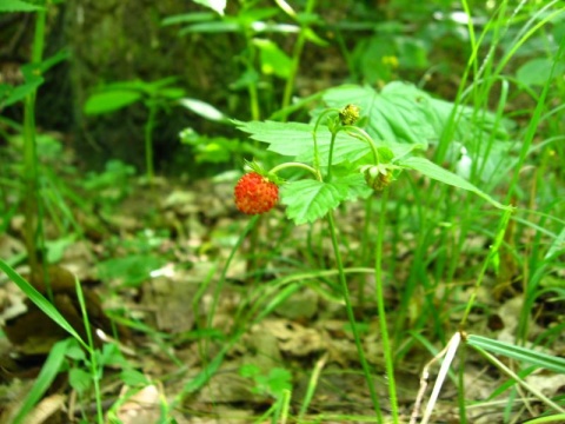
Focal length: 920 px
estimated 3D distance, the green stem located at [486, 264] to the wild strawberry located at [256, 193]:
3.0 inches
d(the sunlit leaf located at [446, 177], the serrated green leaf located at [304, 141]):
1.6 inches
the wild strawberry or the broad green leaf located at [411, 114] nearer camera:
the wild strawberry
grip width for the wild strawberry:
0.5 inches
the sunlit leaf located at [446, 177] distance from viewpoint:
9.3 inches
